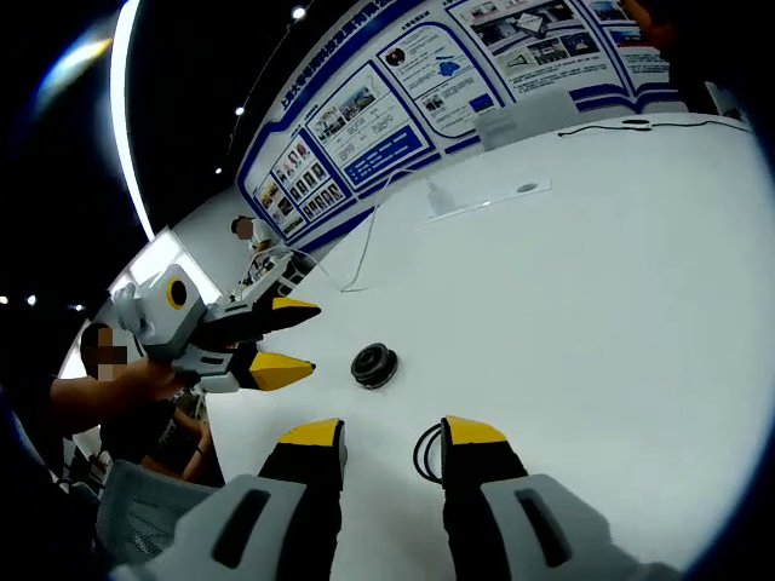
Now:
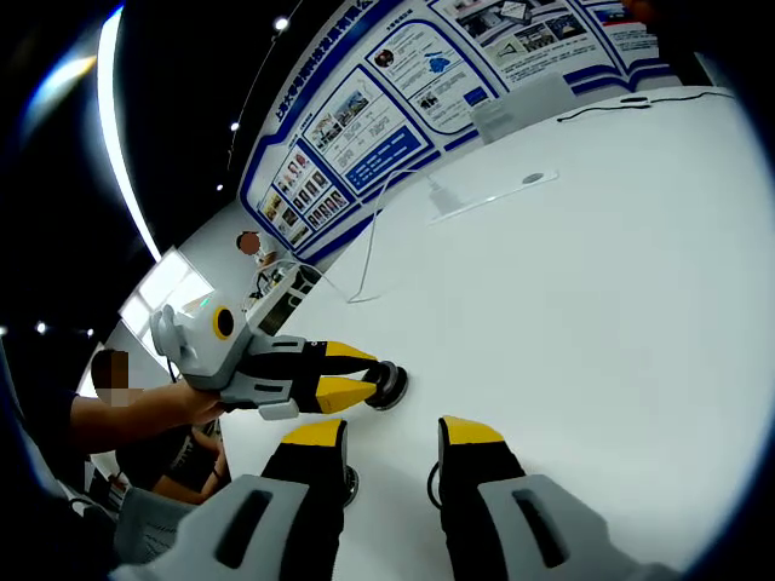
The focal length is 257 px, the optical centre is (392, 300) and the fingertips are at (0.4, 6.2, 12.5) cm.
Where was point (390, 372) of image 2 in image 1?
[382, 353]
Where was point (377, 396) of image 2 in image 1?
[366, 375]
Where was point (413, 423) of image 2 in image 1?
[401, 401]
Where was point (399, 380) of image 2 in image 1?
[389, 362]
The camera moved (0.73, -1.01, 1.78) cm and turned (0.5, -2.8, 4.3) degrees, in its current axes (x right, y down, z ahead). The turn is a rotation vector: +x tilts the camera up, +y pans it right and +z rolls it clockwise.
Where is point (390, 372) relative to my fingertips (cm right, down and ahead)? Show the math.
Same point in image 1: (382, 353)
Lens distortion: small
Corrected for the turn = (382, 353) rotated by (-0.5, 2.8, -4.3) degrees = (399, 355)
Parallax in y = 355 - 372 = -17 px
Pixels from centre = 355 - 300 = 55 px
Depth = (focal length × move down - pixels from centre × move ahead) / parallax = (257 × (-1.01) - 55 × 1.78) / (-17) = (-259.57 - 97.9) / (-17) = -357.47 / (-17) = 21.0 cm
Right of the camera ≈ -0.2 cm
Down from the camera ≈ 6.1 cm
From the fingertips = (right, down, depth) - fingertips = (-0.2, 6.1, 21.0) - (0.4, 6.2, 12.5) = (-0.6, -0.1, 8.5) cm
Would closing now pinch that exact spot? no
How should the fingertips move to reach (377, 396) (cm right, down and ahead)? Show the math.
Same point in image 1: (366, 375)
Lens distortion: too large to triangulate
Depth by eye ≈ 19.7 cm
Right of the camera ≈ -1.2 cm
Down from the camera ≈ 7.7 cm
From the fingertips = (right, down, depth) - fingertips = (-1.2, 7.7, 19.7) - (0.4, 6.2, 12.5) = (-1.6, 1.5, 7.2) cm
Would closing now pinch that exact spot? no
